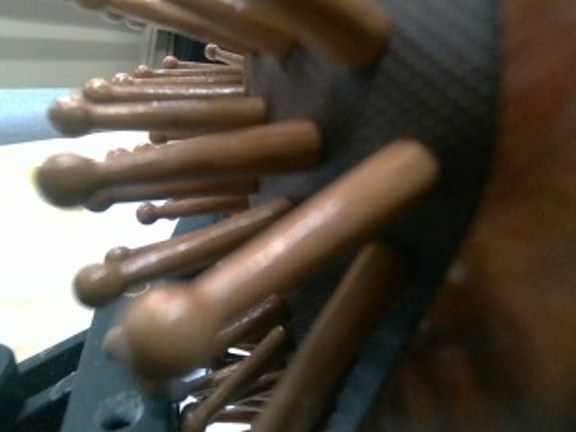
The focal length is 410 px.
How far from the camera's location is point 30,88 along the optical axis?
1.378 m

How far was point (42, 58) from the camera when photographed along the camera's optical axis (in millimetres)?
1352

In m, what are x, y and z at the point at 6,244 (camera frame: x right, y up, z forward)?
(-0.132, -0.013, 0.180)

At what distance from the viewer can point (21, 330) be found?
0.196m

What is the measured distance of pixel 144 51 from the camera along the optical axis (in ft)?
5.341

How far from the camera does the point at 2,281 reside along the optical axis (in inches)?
7.00

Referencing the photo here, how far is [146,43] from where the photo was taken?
63.75 inches

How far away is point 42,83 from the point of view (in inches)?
54.74

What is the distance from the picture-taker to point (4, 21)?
1.225 meters

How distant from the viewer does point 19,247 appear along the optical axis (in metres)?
0.182
